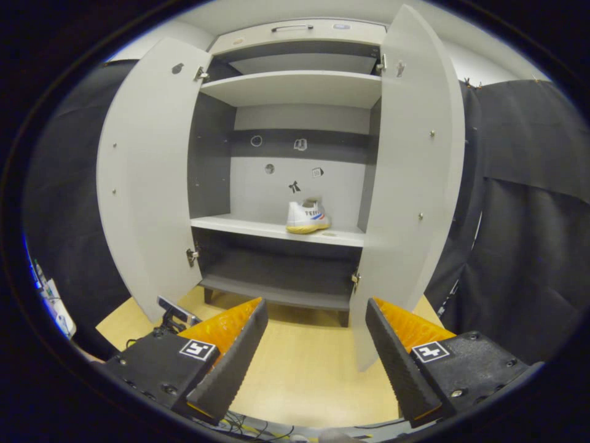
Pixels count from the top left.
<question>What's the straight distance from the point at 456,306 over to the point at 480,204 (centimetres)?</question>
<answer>The vector from the point at 456,306 to the point at 480,204 has a length of 73.1 cm.</answer>
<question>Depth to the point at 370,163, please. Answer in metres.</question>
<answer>Looking through the camera, the point at 370,163 is about 0.527 m away.</answer>
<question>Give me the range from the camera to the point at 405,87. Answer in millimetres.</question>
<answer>From the lens, the point at 405,87 is about 192 mm away.</answer>
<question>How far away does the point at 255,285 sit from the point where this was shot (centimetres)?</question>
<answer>The camera sees the point at 255,285 at a depth of 55.0 cm.</answer>
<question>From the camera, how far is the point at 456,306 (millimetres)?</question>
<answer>Looking through the camera, the point at 456,306 is about 813 mm away.</answer>
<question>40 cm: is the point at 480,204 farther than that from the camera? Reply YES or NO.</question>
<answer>YES</answer>
